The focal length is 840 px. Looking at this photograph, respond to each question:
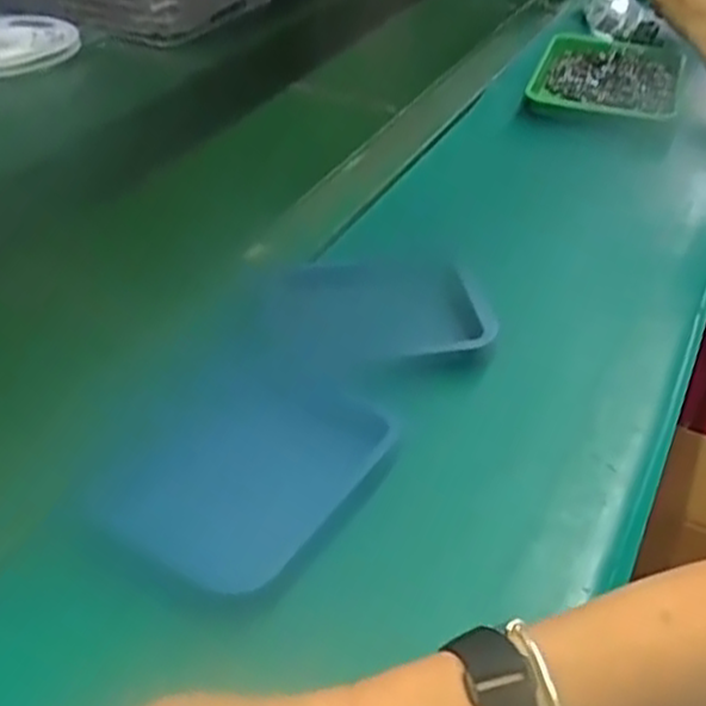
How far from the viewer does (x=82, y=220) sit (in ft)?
3.466

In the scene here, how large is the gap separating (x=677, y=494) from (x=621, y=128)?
22.43 inches

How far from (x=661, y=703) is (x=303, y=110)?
0.795m

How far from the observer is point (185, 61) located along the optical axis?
1.049 m

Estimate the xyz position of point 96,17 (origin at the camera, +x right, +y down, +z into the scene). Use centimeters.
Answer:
(-31.0, -41.0, 106.2)

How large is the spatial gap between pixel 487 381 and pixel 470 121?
0.386m

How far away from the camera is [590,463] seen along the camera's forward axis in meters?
0.507

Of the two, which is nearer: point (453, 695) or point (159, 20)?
point (453, 695)

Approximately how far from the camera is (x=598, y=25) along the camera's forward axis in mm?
1096

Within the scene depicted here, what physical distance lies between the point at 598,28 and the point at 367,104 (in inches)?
14.34

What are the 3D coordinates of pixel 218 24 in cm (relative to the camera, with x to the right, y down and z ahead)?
(-16.9, -42.1, 109.8)

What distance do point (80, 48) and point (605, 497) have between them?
2.642 feet

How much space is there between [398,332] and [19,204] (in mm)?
603

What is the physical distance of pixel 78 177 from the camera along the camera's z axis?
3.398 ft

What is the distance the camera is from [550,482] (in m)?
0.499

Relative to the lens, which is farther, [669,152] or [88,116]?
[88,116]

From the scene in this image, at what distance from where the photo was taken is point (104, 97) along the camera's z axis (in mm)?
1018

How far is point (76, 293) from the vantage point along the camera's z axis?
1.086m

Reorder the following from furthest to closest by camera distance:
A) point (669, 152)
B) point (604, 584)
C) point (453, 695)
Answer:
point (669, 152)
point (604, 584)
point (453, 695)

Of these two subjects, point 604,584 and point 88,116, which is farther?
point 88,116

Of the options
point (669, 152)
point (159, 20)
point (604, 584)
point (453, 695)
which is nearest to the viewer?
point (453, 695)

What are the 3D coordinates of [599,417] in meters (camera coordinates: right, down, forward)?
(0.166, 0.044, 0.553)

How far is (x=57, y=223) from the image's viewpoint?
3.437 ft
